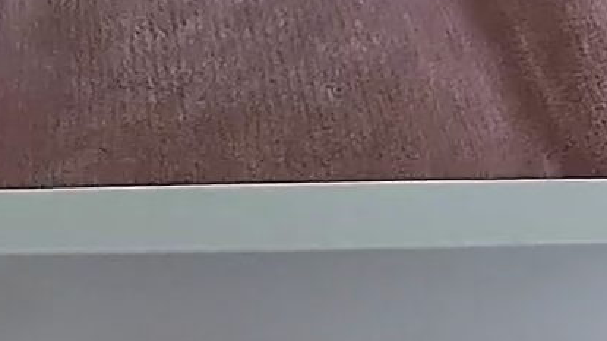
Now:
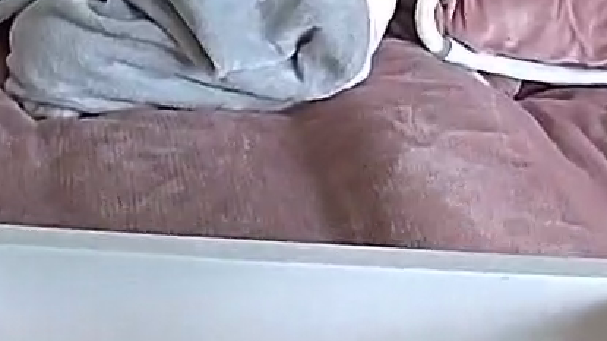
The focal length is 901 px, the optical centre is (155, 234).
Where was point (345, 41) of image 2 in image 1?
out of view
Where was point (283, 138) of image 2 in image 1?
out of view
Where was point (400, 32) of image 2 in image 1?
out of view
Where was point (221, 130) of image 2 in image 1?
out of view
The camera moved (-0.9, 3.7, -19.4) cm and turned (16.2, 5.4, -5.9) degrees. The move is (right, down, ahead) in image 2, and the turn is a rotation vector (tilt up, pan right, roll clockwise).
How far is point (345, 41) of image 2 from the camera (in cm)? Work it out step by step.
Match in image 1: out of view, so can't triangulate
Estimated depth ≈ 61.4 cm
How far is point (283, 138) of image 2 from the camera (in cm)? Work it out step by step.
Match in image 1: out of view, so can't triangulate
Estimated depth ≈ 61.5 cm
